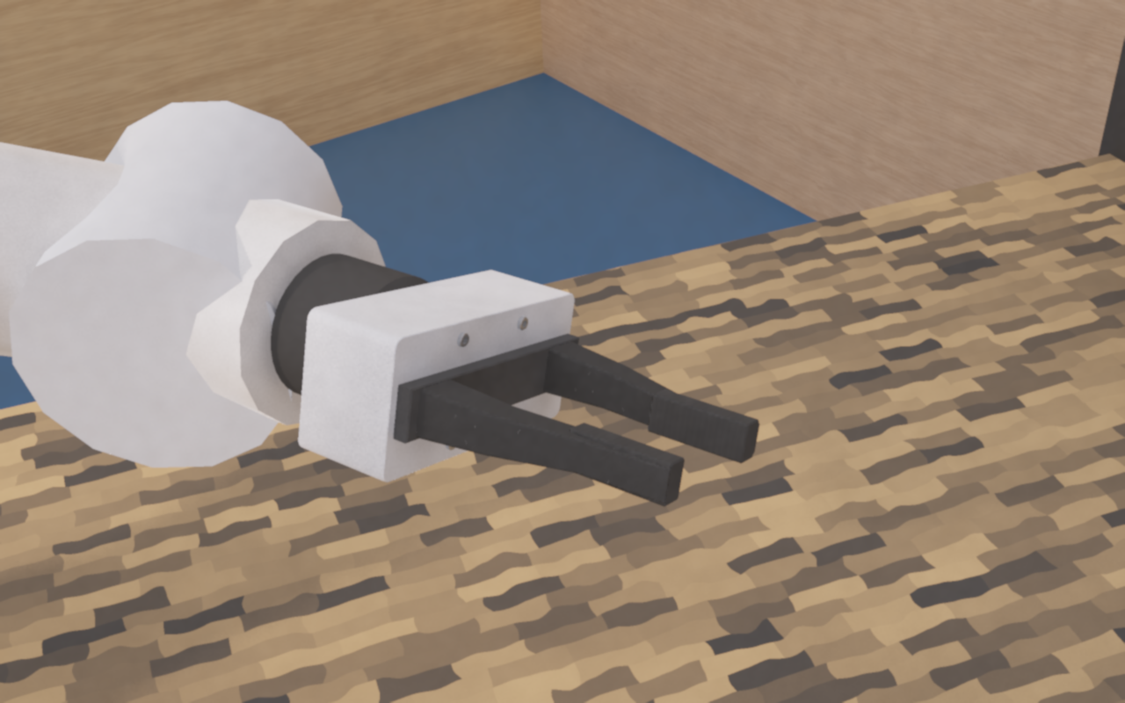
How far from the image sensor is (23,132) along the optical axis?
2.753 meters

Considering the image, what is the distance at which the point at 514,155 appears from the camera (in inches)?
121.63

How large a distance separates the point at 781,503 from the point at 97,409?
397 mm

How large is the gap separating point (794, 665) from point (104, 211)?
39.0 cm

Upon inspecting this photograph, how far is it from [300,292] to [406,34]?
2.841 meters

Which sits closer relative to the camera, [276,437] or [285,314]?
[285,314]

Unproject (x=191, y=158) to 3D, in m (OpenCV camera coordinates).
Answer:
(-0.142, -0.074, 0.499)

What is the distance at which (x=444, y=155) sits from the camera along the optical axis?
3.106 metres

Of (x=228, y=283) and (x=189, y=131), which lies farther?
(x=189, y=131)

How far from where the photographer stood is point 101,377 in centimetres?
48.4

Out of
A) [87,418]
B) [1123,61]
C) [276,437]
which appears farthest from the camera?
[1123,61]

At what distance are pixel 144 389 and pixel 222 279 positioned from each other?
6.1 cm

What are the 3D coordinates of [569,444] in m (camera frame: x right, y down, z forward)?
(0.002, 0.028, 0.394)

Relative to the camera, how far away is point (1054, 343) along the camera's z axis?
863 mm

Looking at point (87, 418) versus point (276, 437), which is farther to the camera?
point (276, 437)

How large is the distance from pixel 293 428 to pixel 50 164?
1.167 feet

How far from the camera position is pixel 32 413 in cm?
83.9

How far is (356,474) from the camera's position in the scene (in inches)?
30.66

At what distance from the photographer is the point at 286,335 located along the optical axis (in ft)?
1.515

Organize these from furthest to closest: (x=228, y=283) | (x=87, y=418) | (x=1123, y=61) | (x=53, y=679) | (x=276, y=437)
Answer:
(x=1123, y=61) > (x=276, y=437) > (x=53, y=679) > (x=87, y=418) > (x=228, y=283)

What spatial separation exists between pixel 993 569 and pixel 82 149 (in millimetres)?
2559

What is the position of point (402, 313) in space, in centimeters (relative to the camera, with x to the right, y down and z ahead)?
(-5.2, -1.3, 43.0)

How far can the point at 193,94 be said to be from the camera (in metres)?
2.937
